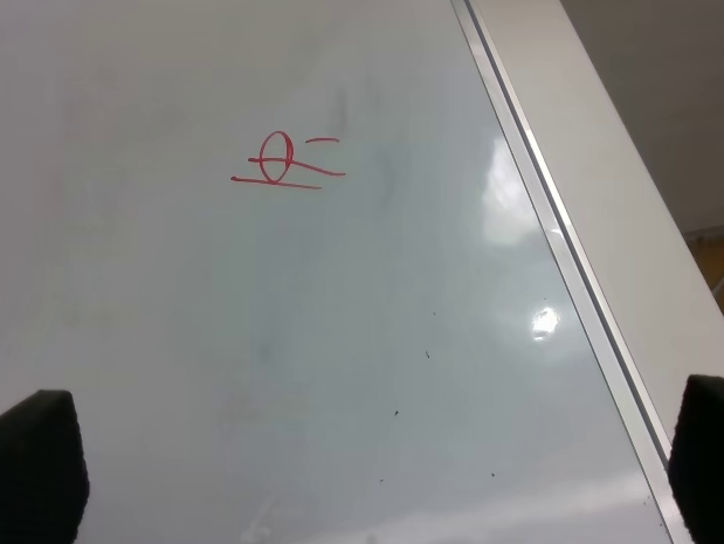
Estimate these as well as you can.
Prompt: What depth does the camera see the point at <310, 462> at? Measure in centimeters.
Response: 35.8 centimeters

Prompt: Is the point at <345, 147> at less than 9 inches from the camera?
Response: no

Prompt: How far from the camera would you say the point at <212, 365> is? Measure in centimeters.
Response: 39.4 centimeters

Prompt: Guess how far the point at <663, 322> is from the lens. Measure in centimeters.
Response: 39.5 centimeters

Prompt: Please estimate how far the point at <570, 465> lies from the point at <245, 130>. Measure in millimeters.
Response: 312 millimeters

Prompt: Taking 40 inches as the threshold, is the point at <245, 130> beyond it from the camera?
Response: no

